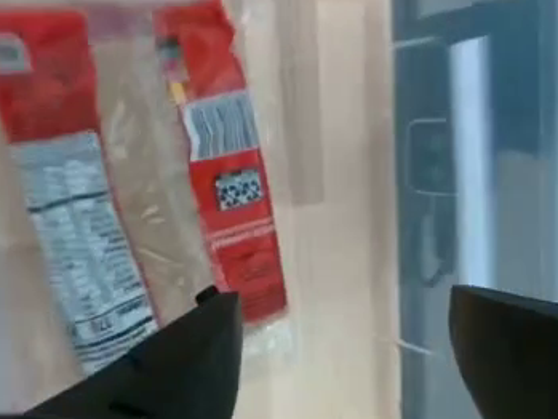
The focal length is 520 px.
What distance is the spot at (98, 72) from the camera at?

23.4cm

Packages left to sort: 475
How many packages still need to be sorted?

There are 475 packages left to sort.

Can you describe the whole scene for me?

Clear plastic packaging with red printed sections lies on a pale, light-wood-coloured surface. A bluish-grey, shiny object is on the right side. Two dark gripper fingers reach in from the bottom of the view.

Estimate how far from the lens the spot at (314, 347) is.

30.9cm

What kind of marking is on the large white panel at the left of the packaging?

Rows of small dark printed text

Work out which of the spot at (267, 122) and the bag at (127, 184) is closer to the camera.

The bag at (127, 184)

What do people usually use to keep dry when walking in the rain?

An umbrella or raincoat

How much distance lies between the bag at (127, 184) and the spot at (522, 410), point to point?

20.3cm

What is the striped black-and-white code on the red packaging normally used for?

It is a barcode, normally scanned at a checkout to identify the product.

